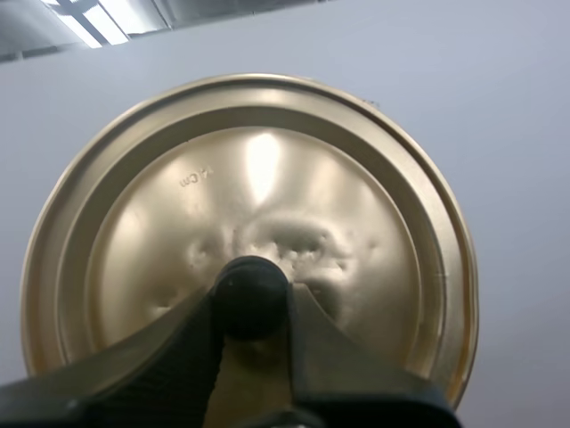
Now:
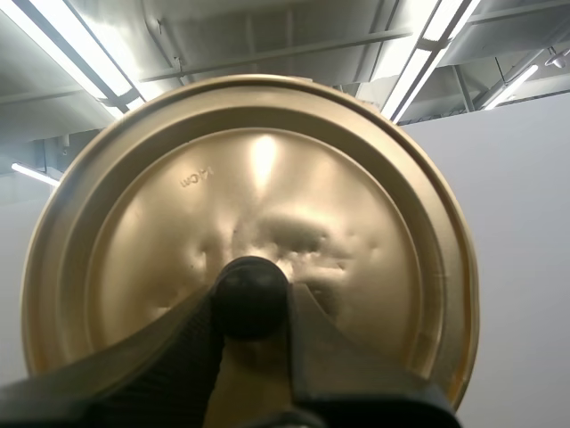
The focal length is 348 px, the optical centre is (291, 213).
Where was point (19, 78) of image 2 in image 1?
out of view
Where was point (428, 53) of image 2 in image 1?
out of view
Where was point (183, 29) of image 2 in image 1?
out of view
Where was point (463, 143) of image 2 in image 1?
[468, 13]
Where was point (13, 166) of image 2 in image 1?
out of view
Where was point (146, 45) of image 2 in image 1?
out of view
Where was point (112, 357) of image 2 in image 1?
on the gripper
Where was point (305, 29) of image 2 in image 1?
out of view
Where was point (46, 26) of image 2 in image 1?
out of view
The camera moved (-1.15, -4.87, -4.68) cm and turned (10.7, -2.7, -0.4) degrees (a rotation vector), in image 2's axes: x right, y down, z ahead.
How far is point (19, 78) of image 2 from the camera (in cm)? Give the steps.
In image 1: out of view, so can't triangulate
Depth ≈ 195.5 cm
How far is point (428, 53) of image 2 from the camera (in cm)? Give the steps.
In image 1: out of view, so can't triangulate
Depth ≈ 215.8 cm
